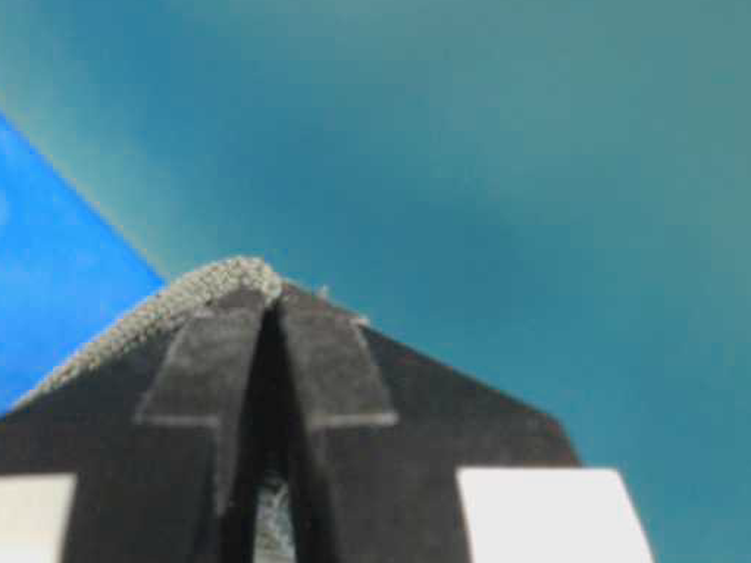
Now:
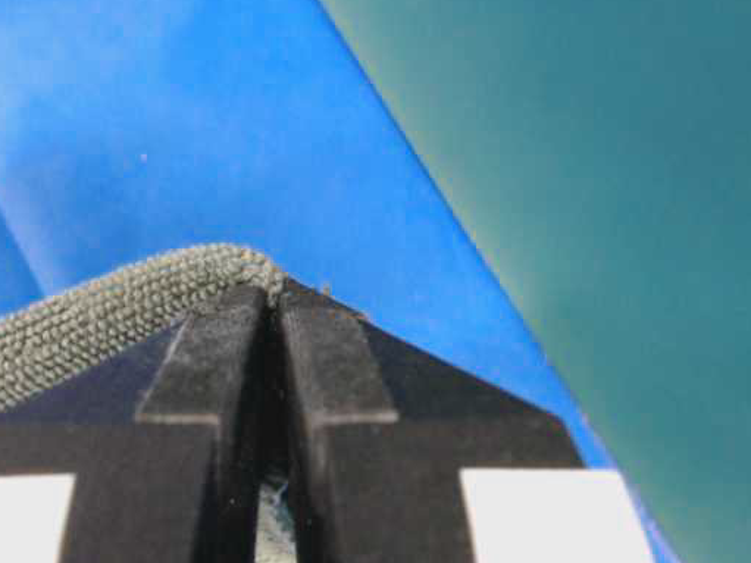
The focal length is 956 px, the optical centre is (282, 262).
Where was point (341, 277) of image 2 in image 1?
[66, 307]
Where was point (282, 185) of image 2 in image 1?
[22, 267]
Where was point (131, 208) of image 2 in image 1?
out of view
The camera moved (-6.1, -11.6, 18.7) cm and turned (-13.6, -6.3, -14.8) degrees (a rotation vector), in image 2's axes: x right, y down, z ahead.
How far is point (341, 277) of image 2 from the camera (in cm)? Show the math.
Match in image 1: (66, 307)
Lens distortion: small
Corrected for the turn = (66, 307) rotated by (13.6, 6.3, 14.8) degrees = (195, 37)
Shift in y = 37 - 277 = -240 px
Pixels from centre = 37 - 262 = -225 px
Depth = (focal length * move down - pixels from centre * move ahead) / shift = (956 * (-11.6) - (-225) * 18.7) / (-240) = (-11089.6 - (-4207.5)) / (-240) = -6882.1 / (-240) = 28.7 cm
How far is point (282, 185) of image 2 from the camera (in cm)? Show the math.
Match in image 1: (22, 267)
Lens distortion: small
Corrected for the turn = (22, 267) rotated by (13.6, 6.3, 14.8) degrees = (161, -14)
Shift in y = -14 - 185 = -199 px
Pixels from centre = -14 - 262 = -276 px
Depth = (focal length * move down - pixels from centre * move ahead) / shift = (956 * (-11.6) - (-276) * 18.7) / (-199) = (-11089.6 - (-5161.2)) / (-199) = -5928.4 / (-199) = 29.8 cm
